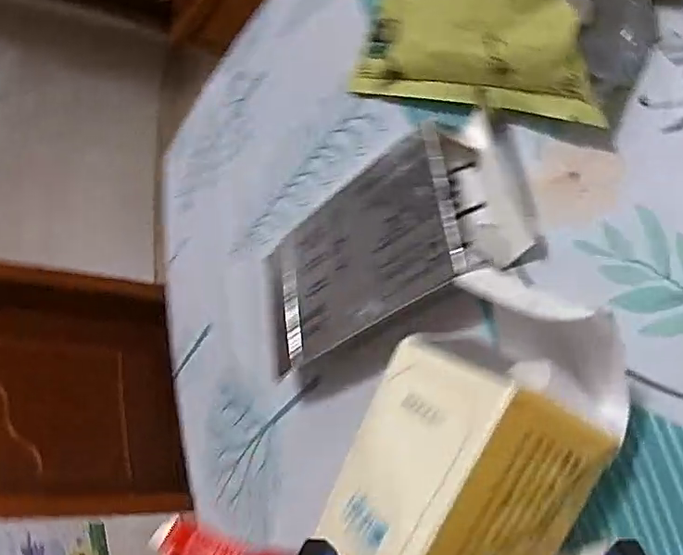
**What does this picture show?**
A blurry, tilted view of a table with a leafy-patterned covering, holding an open cream and yellow carton, an open dark grey box, a yellow-green packet and part of something red.

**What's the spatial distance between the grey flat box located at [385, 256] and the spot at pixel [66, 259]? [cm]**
222.9

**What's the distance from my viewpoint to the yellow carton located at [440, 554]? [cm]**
10.6

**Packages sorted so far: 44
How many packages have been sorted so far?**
44 packages

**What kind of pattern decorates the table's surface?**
Leaves and plant sprigs

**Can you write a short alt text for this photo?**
Opened boxes and a packet lie on a table with a botanical print.

